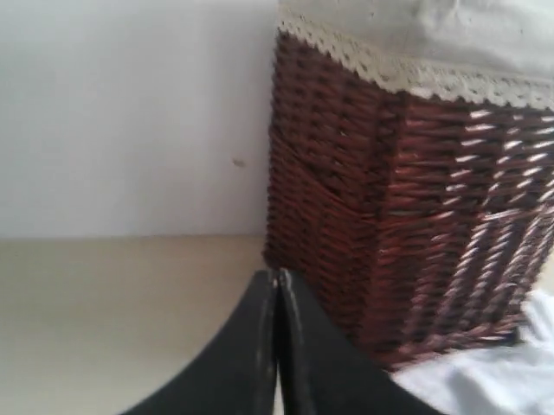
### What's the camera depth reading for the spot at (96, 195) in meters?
0.606 m

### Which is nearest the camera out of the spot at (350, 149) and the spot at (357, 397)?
The spot at (357, 397)

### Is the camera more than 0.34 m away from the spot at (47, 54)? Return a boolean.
True

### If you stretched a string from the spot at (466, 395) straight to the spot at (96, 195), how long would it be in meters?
0.519 m

